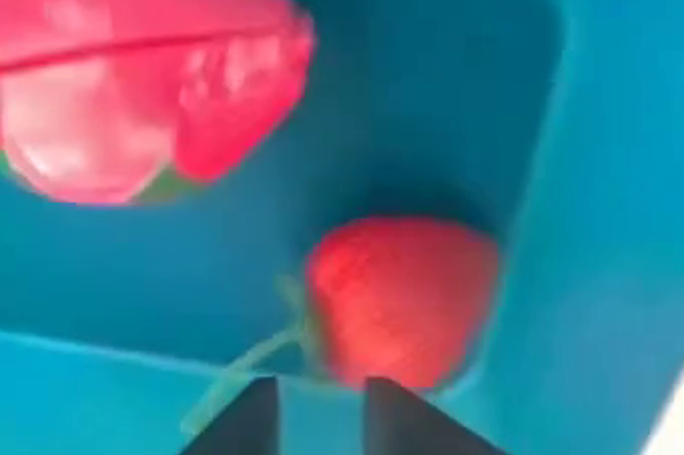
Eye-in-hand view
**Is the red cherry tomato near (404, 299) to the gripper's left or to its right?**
Right

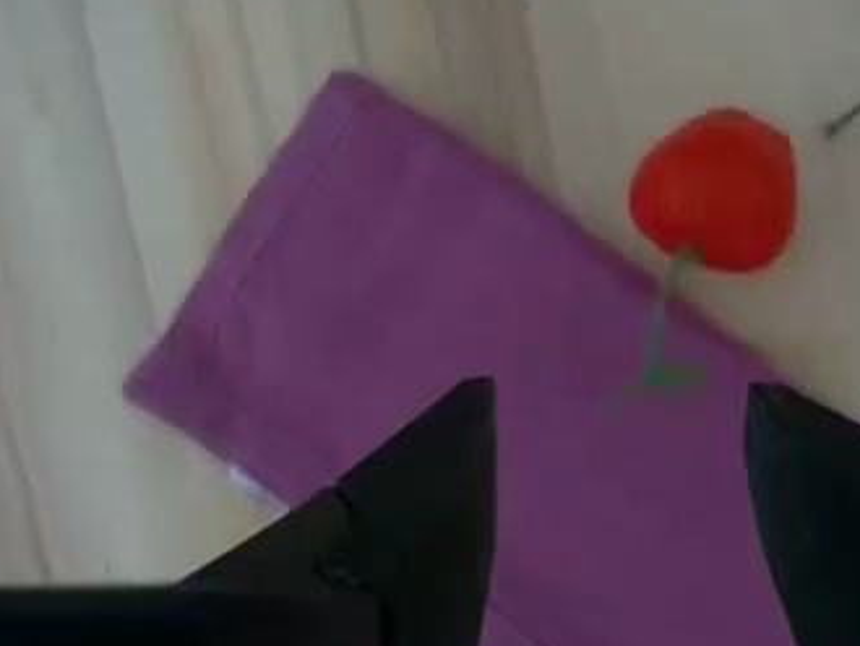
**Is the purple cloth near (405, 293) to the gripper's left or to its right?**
Left

